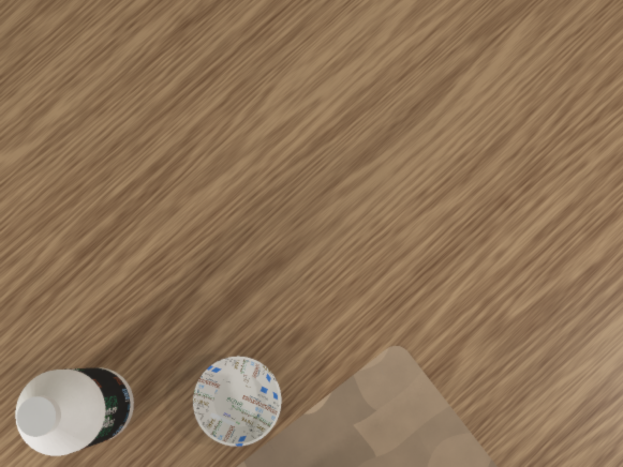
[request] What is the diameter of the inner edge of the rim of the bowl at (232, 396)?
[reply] 0.08 m.
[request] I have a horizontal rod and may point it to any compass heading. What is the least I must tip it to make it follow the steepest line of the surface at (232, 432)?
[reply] 50 degrees.
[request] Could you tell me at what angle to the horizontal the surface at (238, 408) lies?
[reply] 0 degrees.
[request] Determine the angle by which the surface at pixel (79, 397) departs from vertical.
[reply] 32 degrees.
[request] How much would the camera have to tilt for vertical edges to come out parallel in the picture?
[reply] 82 degrees.
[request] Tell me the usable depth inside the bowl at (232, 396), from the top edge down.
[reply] 0.02 m.
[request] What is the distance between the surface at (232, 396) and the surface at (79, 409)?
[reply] 0.17 m.
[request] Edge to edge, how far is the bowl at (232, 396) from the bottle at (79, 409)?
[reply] 0.06 m.
